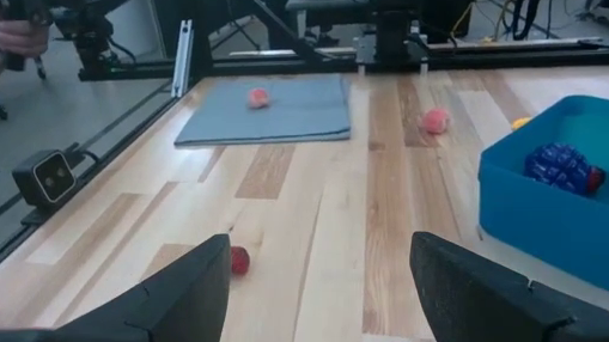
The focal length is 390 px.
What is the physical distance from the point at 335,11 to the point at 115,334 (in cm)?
106.4

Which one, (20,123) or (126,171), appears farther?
(20,123)

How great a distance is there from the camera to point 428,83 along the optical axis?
64.3cm

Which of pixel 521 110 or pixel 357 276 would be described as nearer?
pixel 357 276

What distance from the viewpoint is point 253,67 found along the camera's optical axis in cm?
74.3

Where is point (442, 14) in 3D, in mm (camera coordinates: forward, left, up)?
(1070, -370, 421)

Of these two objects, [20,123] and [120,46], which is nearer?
[120,46]

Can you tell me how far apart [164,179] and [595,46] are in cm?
74.4

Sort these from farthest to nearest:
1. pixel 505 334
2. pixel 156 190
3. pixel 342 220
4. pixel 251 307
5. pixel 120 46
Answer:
pixel 120 46
pixel 156 190
pixel 342 220
pixel 251 307
pixel 505 334

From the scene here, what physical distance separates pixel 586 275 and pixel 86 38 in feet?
2.837

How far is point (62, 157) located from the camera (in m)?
0.395

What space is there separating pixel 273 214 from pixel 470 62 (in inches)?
20.11

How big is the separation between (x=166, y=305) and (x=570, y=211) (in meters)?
0.282

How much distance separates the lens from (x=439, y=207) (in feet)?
1.192

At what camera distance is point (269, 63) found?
2.425 ft

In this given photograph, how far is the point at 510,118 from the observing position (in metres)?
0.512

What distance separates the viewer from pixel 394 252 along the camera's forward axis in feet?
1.035

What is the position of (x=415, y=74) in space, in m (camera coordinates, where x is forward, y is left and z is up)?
(0.681, -0.190, 0.166)

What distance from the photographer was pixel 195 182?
42.3 cm

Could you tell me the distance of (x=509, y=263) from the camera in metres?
0.299

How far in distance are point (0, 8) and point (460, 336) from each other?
1.897 ft

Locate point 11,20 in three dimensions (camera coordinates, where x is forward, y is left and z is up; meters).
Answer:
(0.451, 0.355, 0.182)

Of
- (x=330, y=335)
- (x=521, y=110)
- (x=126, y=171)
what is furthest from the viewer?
(x=521, y=110)
